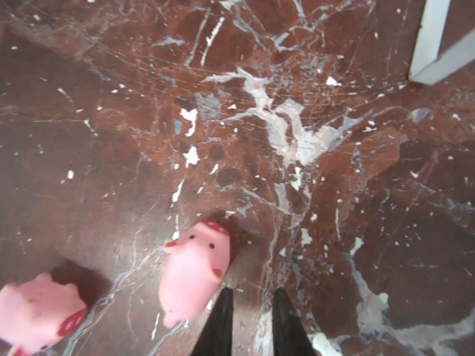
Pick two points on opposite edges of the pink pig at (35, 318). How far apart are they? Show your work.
Physical size ≈ 3.7 cm
Edge pixels: (17, 283), (50, 345)
Apparent size = √((50 - 17)² + (345 - 283)²) = 70 px
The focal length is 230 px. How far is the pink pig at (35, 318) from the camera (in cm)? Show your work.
Depth = focal length × physical size / apparent size = 230 × 3.7 / 70 = 12.2 cm
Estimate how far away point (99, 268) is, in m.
0.144
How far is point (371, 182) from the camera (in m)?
0.130
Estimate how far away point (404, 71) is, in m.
0.132
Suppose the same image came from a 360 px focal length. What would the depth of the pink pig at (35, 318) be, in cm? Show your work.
Depth = focal length × physical size / apparent size = 360 × 3.7 / 70 = 19.0 cm
